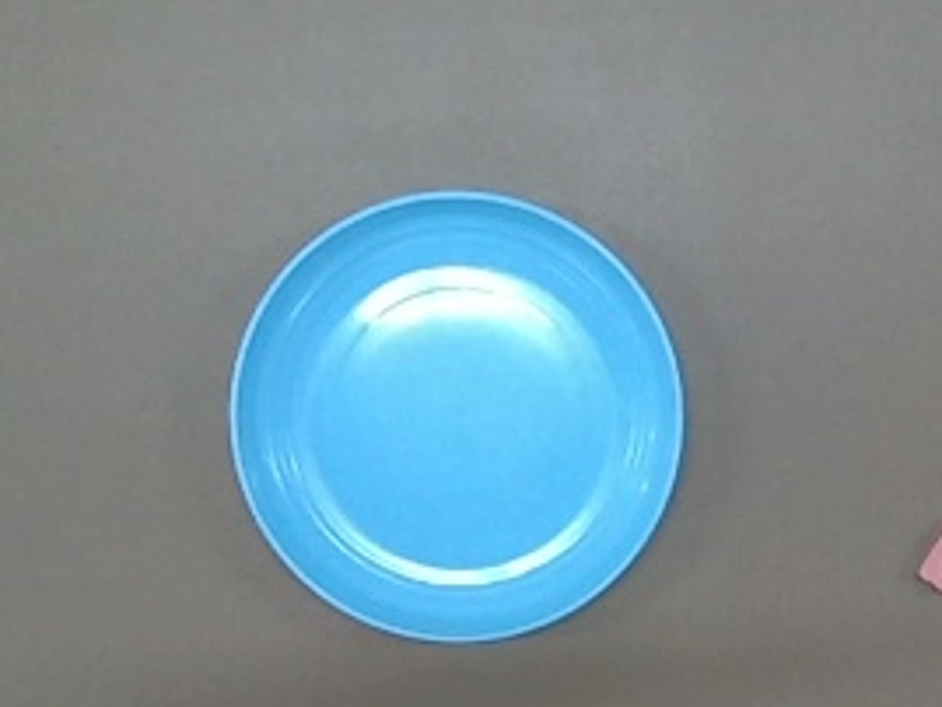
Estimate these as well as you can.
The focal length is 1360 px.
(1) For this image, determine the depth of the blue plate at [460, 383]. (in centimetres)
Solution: ~61.1 centimetres
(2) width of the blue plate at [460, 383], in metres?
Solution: ~0.196 metres
